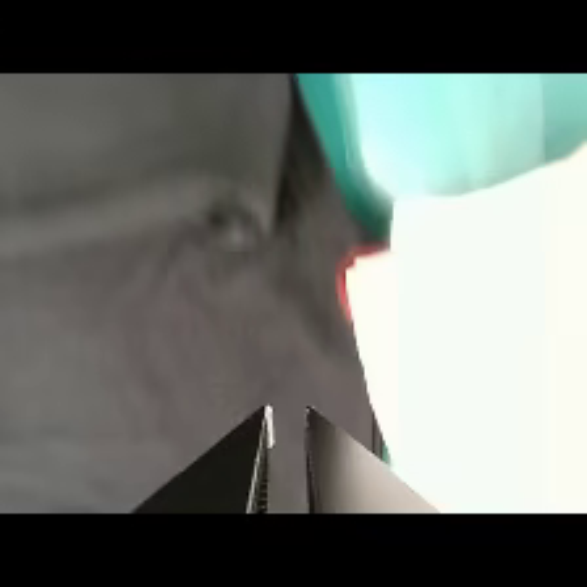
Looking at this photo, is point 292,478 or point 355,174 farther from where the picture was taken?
point 292,478
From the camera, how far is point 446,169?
23.9 cm
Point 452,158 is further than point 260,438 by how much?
9.4 cm
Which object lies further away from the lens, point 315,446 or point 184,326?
point 184,326
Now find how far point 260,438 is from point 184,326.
19.0 cm
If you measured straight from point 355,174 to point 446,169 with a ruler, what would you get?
3.8 cm
